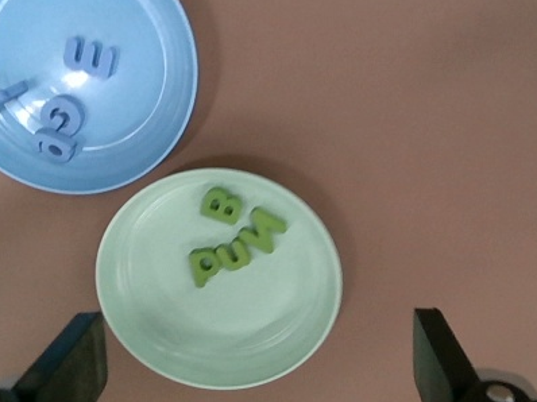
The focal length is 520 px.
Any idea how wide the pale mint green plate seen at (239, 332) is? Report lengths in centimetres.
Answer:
~19.7 cm.
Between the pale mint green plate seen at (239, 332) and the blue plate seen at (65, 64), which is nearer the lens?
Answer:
The blue plate.
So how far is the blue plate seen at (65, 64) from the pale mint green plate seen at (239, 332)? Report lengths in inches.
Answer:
~10.6 in.
